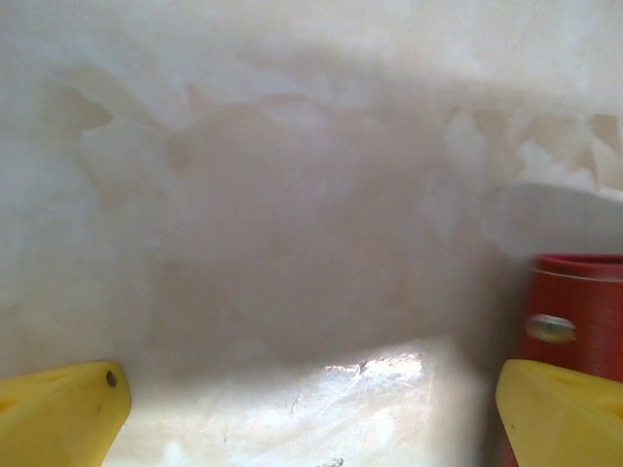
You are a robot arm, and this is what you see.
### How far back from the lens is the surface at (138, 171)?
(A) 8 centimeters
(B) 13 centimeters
(A) 8 centimeters

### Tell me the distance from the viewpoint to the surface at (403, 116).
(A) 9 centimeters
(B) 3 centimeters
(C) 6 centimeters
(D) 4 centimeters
(A) 9 centimeters

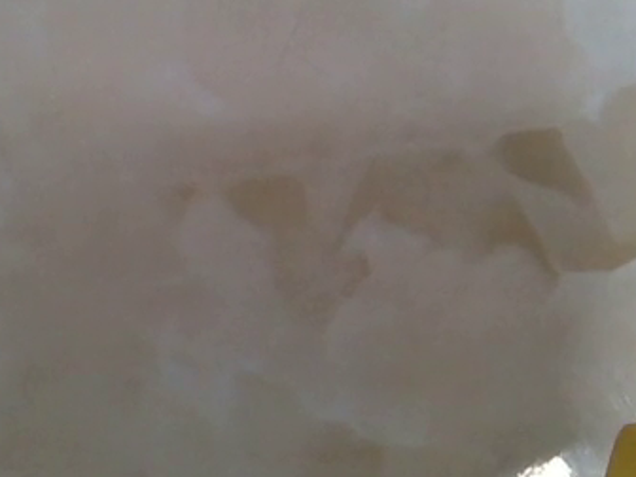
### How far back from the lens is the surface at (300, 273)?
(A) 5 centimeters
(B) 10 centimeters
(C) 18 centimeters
(B) 10 centimeters

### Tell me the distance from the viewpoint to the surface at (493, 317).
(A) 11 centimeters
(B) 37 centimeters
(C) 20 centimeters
(A) 11 centimeters

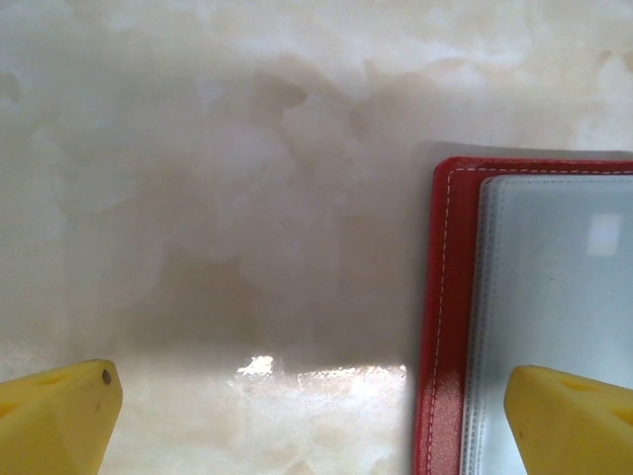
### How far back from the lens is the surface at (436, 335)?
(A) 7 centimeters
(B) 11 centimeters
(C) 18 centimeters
(B) 11 centimeters

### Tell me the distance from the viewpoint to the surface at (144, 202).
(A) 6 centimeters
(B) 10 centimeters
(B) 10 centimeters

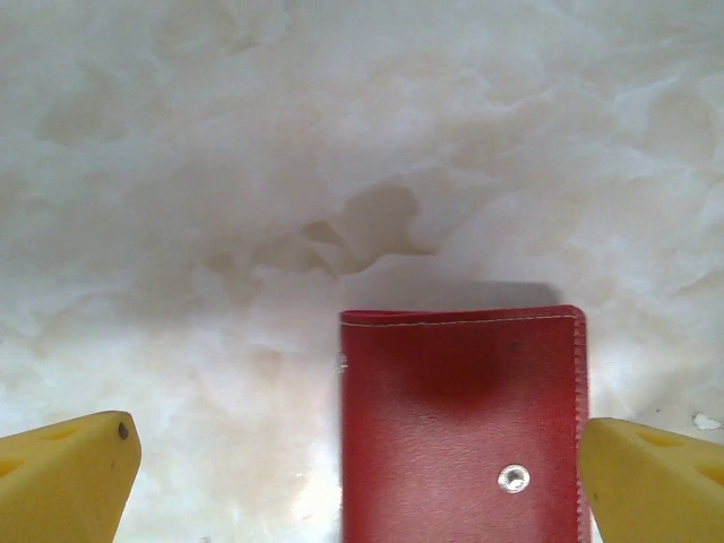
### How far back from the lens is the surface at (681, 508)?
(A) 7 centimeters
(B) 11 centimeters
(A) 7 centimeters

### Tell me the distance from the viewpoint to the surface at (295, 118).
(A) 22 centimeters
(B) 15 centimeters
(B) 15 centimeters

